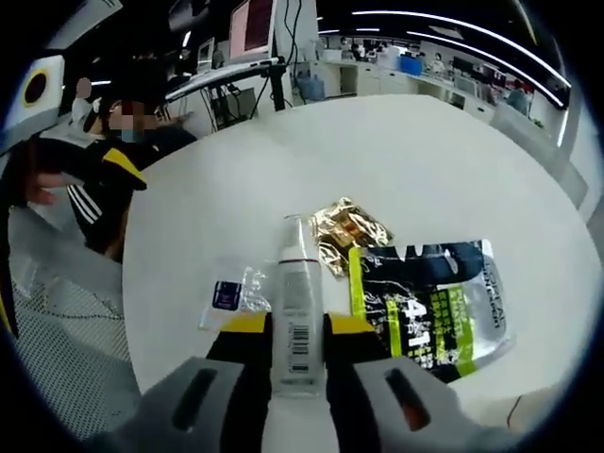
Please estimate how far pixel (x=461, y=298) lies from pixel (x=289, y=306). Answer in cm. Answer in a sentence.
They're about 13.5 cm apart.

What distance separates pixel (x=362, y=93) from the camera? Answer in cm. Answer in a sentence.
The camera is 222.2 cm from pixel (x=362, y=93).

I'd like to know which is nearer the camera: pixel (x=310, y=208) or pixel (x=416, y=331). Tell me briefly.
Closer: pixel (x=416, y=331)

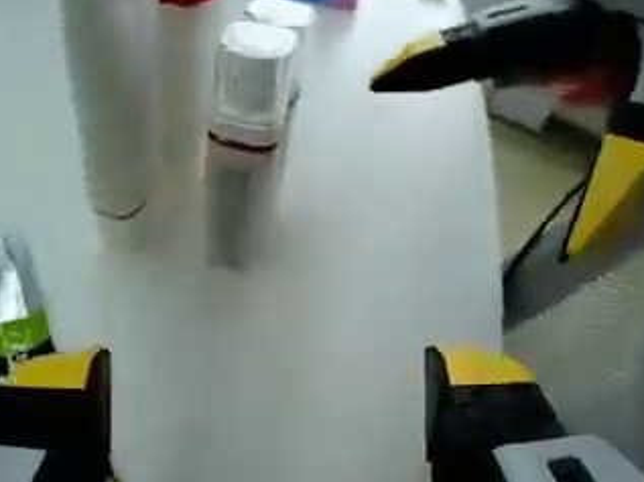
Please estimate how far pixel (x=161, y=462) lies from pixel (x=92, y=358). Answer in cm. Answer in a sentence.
They're about 8.4 cm apart.

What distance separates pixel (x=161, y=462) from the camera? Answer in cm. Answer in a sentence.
The camera is 15.1 cm from pixel (x=161, y=462).

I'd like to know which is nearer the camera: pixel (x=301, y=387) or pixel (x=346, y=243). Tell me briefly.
Closer: pixel (x=301, y=387)

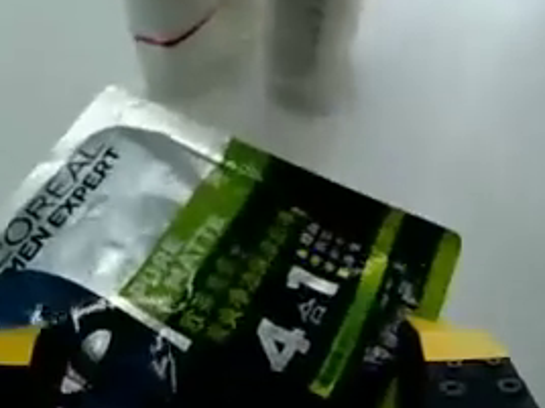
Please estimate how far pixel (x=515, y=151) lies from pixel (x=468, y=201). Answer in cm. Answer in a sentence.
They're about 4.5 cm apart.

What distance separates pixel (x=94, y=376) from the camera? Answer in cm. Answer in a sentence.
The camera is 11.5 cm from pixel (x=94, y=376).

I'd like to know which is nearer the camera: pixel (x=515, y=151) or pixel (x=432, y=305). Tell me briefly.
Closer: pixel (x=432, y=305)

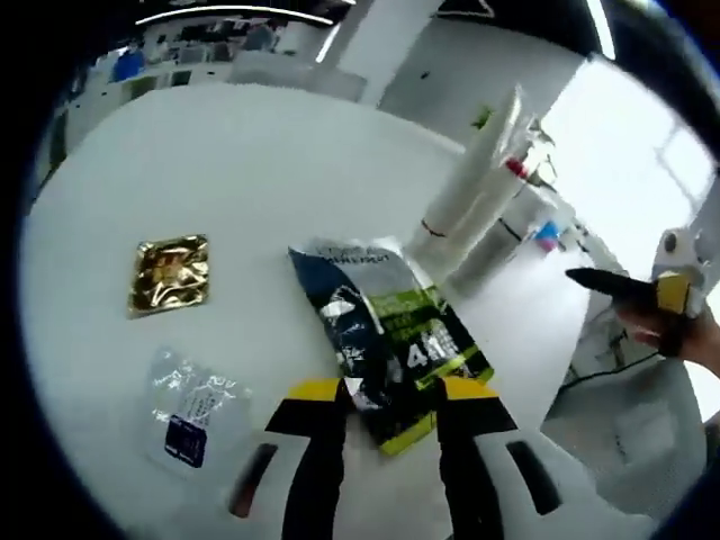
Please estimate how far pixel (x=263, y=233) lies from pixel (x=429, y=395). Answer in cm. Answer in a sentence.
They're about 17.0 cm apart.

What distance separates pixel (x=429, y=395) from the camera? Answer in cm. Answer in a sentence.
The camera is 13.7 cm from pixel (x=429, y=395).

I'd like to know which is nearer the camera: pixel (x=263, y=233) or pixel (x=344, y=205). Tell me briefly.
Closer: pixel (x=263, y=233)

